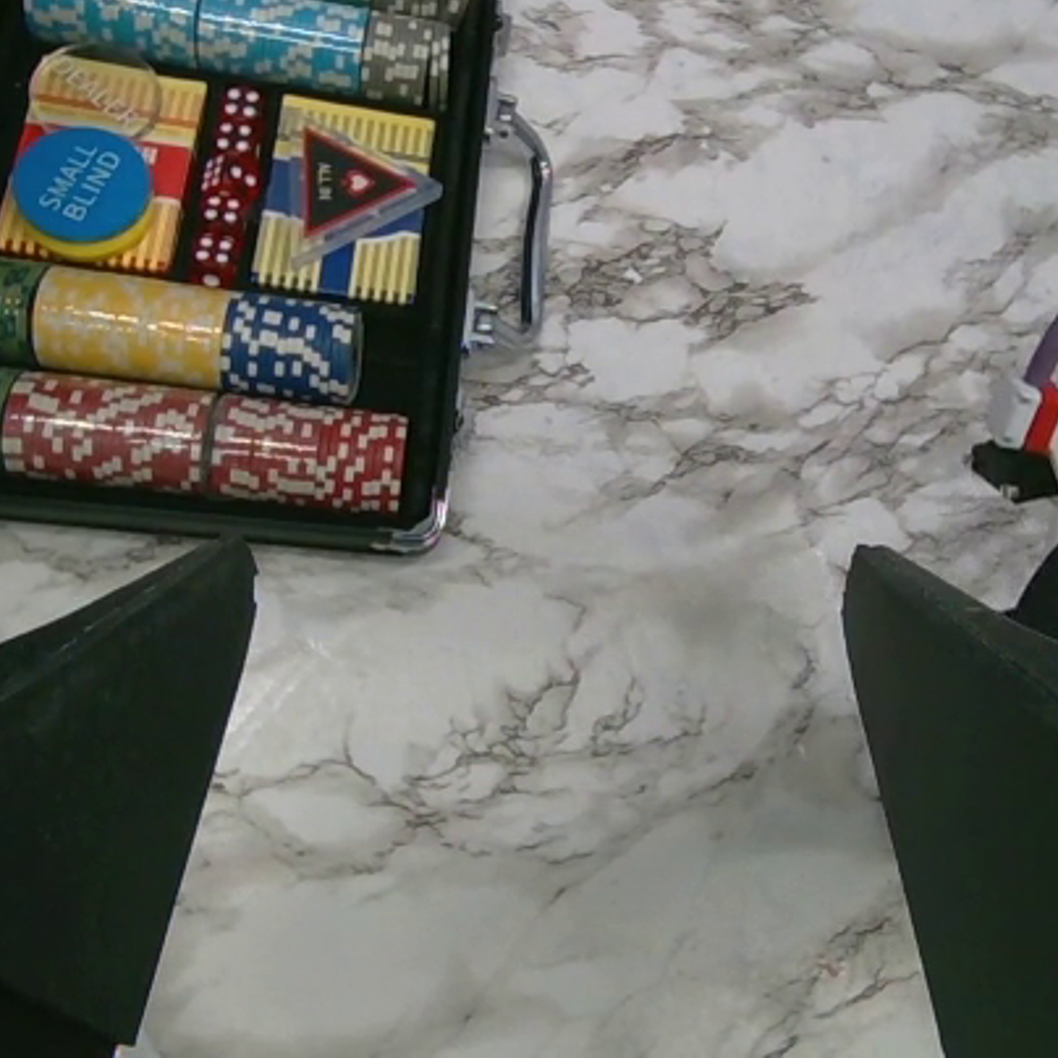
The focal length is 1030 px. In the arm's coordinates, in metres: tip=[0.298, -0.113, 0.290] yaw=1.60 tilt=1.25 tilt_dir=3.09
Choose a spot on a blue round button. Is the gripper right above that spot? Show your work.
Blue round button: at (95, 187)
Where the gripper would land: (419, 738)
Gap right in the picture ≈ -0.140 m
Gap up in the picture ≈ 0.201 m
Picture right, in the arm's axes = (cos(yaw), sin(yaw)) = (cos(1.60), sin(1.60)) = (-0.029, 1.000)
Picture up, in the arm's axes = (-sin(yaw), cos(yaw)) = (-1.000, -0.029)
Move = gap right · picture right + gap up · picture up = -0.140 · (-0.029, 1.000) + 0.201 · (-1.000, -0.029) = (-0.197, -0.146) m
Target = tip + move = (0.298, -0.113) + (-0.197, -0.146) = (0.101, -0.259) m
Distance to move = √((-0.197)² + (-0.146)²) = 0.245 m
Lined up (within 0.02 m)? 0.245 ≥ 0.02, so no
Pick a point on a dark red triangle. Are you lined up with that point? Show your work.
Dark red triangle: at (354, 184)
Where the gripper would land: (419, 738)
Gap right in the picture ≈ -0.042 m
Gap up in the picture ≈ 0.217 m
Picture right, in the arm's axes = (cos(yaw), sin(yaw)) = (cos(1.60), sin(1.60)) = (-0.029, 1.000)
Picture up, in the arm's axes = (-sin(yaw), cos(yaw)) = (-1.000, -0.029)
Move = gap right · picture right + gap up · picture up = -0.042 · (-0.029, 1.000) + 0.217 · (-1.000, -0.029) = (-0.216, -0.048) m
Target = tip + move = (0.298, -0.113) + (-0.216, -0.048) = (0.082, -0.161) m
Distance to move = √((-0.216)² + (-0.048)²) = 0.221 m
Lined up (within 0.02 m)? 0.221 ≥ 0.02, so no
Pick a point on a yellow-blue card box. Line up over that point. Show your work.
Yellow-blue card box: at (349, 273)
Where the gripper would land: (419, 738)
Gap right in the picture ≈ -0.041 m
Gap up in the picture ≈ 0.181 m
Picture right, in the arm's axes = (cos(yaw), sin(yaw)) = (cos(1.60), sin(1.60)) = (-0.029, 1.000)
Picture up, in the arm's axes = (-sin(yaw), cos(yaw)) = (-1.000, -0.029)
Move = gap right · picture right + gap up · picture up = -0.041 · (-0.029, 1.000) + 0.181 · (-1.000, -0.029) = (-0.180, -0.046) m
Target = tip + move = (0.298, -0.113) + (-0.180, -0.046) = (0.118, -0.159) m
Distance to move = √((-0.180)² + (-0.046)²) = 0.186 m
Lined up to begin with (within 0.02 m)? 0.186 ≥ 0.02, so no
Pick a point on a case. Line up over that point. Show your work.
Case: at (472, 116)
Where the gripper would land: (419, 738)
Gap right in the picture ≈ 0.006 m
Gap up in the picture ≈ 0.262 m
Picture right, in the arm's axes = (cos(yaw), sin(yaw)) = (cos(1.60), sin(1.60)) = (-0.029, 1.000)
Picture up, in the arm's axes = (-sin(yaw), cos(yaw)) = (-1.000, -0.029)
Move = gap right · picture right + gap up · picture up = 0.006 · (-0.029, 1.000) + 0.262 · (-1.000, -0.029) = (-0.262, -0.002) m
Target = tip + move = (0.298, -0.113) + (-0.262, -0.002) = (0.036, -0.115) m
Distance to move = √((-0.262)² + (-0.002)²) = 0.262 m
Lined up to begin with (within 0.02 m)? 0.262 ≥ 0.02, so no
